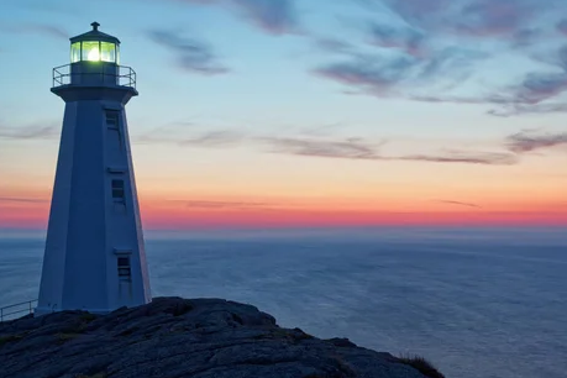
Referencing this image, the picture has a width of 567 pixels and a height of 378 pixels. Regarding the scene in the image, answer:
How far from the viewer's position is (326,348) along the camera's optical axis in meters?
16.6

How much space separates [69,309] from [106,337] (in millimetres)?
9689

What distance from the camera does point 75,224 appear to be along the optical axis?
3019 centimetres

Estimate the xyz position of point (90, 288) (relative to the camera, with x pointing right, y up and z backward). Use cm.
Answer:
(-876, -452, -2992)

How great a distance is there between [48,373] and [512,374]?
148 feet

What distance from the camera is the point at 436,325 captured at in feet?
254

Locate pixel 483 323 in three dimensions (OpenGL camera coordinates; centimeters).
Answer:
(2466, -1652, -7909)

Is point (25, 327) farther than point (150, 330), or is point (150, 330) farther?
point (25, 327)

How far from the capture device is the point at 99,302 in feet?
97.9

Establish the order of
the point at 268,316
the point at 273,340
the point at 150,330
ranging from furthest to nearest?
the point at 268,316, the point at 150,330, the point at 273,340

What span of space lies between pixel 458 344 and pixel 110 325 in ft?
161

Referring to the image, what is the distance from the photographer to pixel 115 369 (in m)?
16.0

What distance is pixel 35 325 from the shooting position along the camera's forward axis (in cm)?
2738

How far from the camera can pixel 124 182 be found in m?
31.2

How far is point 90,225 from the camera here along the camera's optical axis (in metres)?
30.3

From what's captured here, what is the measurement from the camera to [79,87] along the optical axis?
3097cm

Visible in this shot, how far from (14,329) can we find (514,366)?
43538 mm

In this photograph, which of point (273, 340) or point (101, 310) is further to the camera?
point (101, 310)

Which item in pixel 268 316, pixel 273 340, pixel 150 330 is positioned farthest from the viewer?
pixel 268 316

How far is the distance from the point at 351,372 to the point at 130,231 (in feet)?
62.0

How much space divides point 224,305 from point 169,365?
10323 millimetres

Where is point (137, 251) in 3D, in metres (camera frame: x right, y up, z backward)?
(-6.90, -2.96, -31.07)

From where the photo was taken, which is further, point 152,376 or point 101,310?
point 101,310
